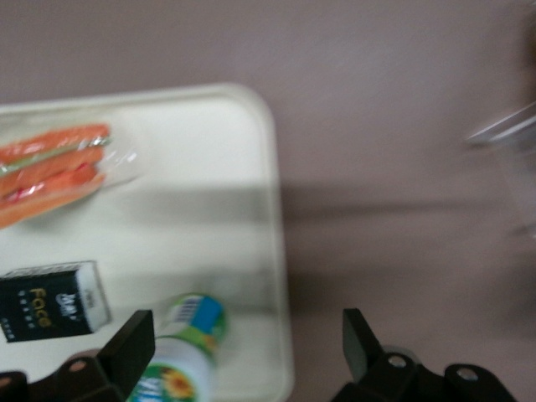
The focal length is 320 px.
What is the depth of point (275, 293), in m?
0.263
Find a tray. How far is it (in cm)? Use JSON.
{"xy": [244, 151], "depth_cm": 24.3}
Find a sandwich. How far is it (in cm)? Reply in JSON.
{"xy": [55, 172], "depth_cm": 21.1}
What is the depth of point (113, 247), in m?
0.263
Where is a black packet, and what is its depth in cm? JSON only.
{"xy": [52, 300], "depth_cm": 24.1}
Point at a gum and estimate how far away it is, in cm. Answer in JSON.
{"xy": [186, 343], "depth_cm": 20.7}
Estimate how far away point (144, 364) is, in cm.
12.9
